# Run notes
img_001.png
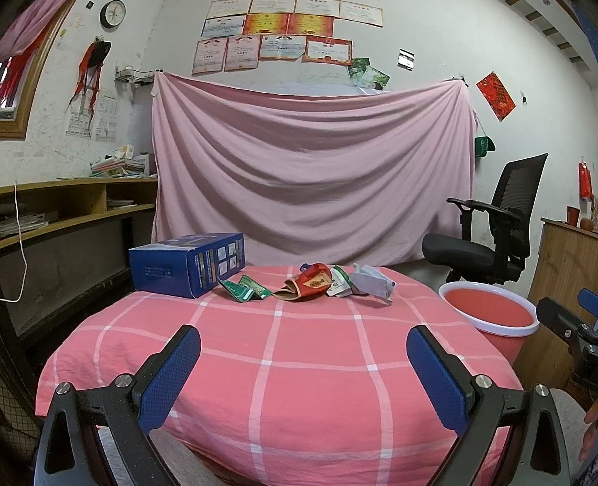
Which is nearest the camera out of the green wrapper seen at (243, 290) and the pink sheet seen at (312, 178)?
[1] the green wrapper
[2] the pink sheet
1
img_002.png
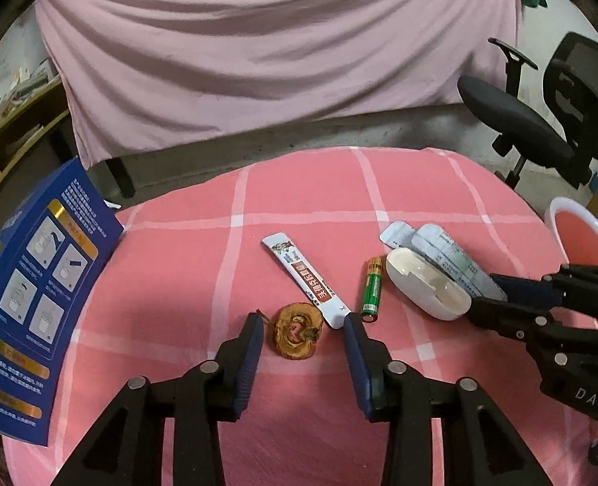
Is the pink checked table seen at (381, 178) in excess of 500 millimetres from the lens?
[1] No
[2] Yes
1
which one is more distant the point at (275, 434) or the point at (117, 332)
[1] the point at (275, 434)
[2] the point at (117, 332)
2
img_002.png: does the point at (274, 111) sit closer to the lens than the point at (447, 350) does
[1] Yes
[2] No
2
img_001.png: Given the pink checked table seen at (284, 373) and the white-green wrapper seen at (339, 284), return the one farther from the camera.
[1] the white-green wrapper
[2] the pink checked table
1
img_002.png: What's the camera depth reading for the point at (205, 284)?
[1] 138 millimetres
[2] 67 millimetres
1
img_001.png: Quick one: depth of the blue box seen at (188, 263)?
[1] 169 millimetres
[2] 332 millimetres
2
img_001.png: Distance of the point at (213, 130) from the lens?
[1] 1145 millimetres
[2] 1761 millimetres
1
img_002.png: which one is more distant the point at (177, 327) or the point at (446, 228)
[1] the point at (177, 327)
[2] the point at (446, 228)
2
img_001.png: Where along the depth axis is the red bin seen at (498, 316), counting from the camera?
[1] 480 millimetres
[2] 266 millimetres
1
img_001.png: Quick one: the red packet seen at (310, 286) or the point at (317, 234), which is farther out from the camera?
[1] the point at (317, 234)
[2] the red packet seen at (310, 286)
1
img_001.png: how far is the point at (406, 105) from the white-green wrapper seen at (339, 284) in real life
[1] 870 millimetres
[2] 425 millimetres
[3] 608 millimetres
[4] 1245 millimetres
4
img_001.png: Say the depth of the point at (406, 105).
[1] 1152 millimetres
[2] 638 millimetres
1
